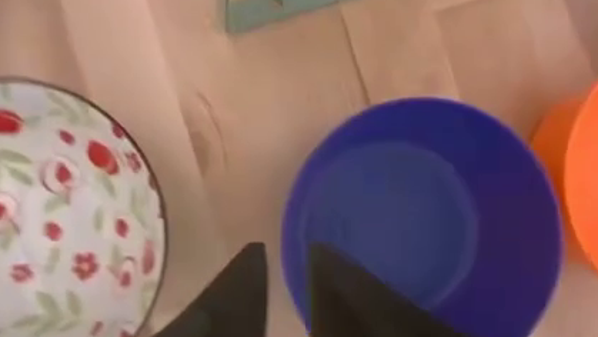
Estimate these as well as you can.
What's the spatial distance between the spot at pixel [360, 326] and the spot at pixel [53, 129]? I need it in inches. roughly 7 in
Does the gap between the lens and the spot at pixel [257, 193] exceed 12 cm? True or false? true
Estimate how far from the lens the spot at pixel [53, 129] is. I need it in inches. roughly 7 in
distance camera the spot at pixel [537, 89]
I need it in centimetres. roughly 26 cm
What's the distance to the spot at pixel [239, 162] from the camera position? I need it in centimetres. roughly 23 cm
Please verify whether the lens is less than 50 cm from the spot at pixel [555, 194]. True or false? true
